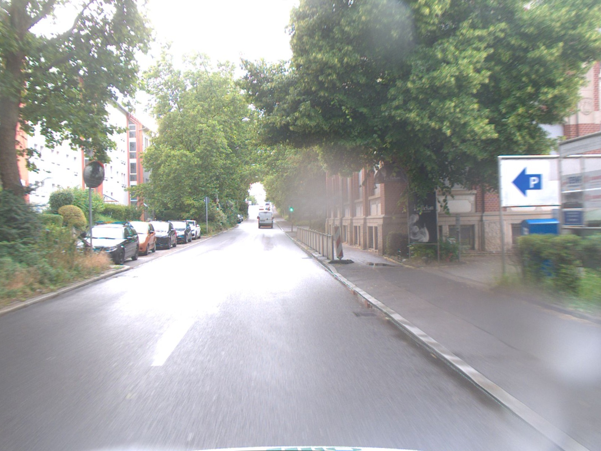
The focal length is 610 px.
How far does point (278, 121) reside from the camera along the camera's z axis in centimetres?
1728

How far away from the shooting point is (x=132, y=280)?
16.1 meters

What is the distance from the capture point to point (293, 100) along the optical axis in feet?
59.5

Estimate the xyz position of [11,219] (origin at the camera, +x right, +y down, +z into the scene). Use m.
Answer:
(-6.83, -0.14, 14.15)

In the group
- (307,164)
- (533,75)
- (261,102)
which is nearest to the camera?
(533,75)

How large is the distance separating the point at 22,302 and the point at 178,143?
162 feet

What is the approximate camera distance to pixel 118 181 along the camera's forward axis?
70.7 meters

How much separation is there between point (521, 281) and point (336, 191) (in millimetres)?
29402

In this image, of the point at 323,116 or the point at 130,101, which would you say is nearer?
the point at 323,116

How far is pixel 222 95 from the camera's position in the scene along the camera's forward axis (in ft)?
181

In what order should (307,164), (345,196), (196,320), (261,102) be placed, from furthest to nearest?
1. (307,164)
2. (345,196)
3. (261,102)
4. (196,320)

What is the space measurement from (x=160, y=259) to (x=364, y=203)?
960 centimetres

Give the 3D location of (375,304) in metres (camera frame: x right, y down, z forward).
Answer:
(1.43, 1.43, 11.66)

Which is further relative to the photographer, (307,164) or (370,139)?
(307,164)

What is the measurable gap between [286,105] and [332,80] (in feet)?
7.25

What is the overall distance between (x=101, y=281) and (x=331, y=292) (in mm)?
6408

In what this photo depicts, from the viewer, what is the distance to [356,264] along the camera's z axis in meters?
20.2

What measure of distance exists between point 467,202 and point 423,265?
254 inches

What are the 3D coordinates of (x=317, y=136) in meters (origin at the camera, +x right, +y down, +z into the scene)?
(0.53, -2.59, 18.68)

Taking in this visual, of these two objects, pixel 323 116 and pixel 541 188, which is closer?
pixel 541 188

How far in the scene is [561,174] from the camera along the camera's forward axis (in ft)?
40.9

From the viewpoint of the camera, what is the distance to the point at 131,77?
1926cm

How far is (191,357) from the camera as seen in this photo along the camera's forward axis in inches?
274
